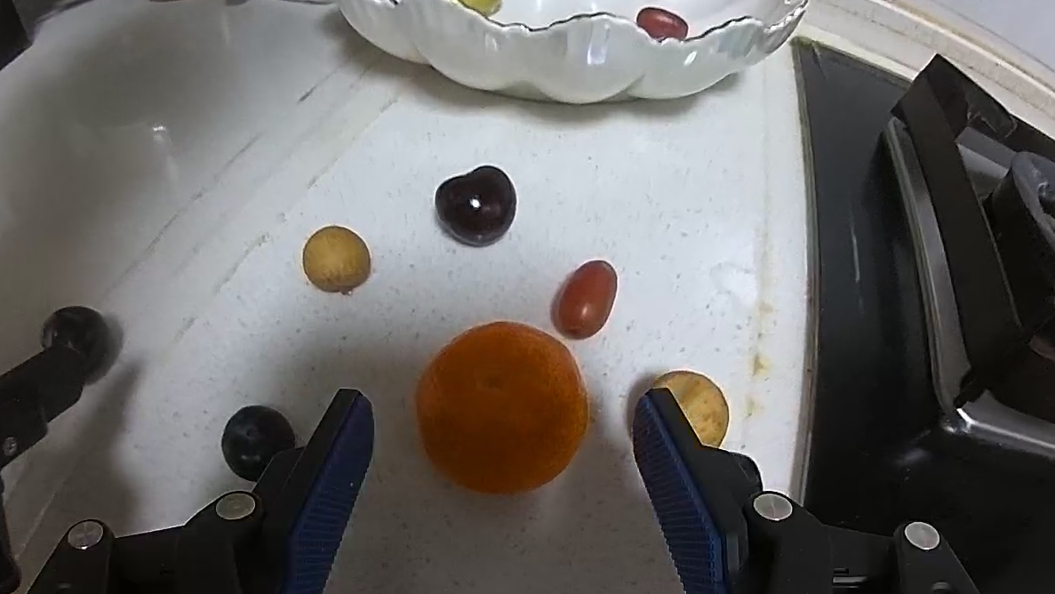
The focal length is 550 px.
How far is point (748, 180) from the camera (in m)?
0.233
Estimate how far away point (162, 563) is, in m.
0.062
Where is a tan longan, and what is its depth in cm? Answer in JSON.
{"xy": [336, 258], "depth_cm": 17.4}
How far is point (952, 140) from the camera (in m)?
0.184
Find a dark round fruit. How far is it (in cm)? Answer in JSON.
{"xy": [256, 440], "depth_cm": 13.4}
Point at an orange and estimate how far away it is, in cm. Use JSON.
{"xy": [502, 406], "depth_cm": 12.4}
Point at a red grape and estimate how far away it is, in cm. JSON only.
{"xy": [662, 24], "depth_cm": 29.4}
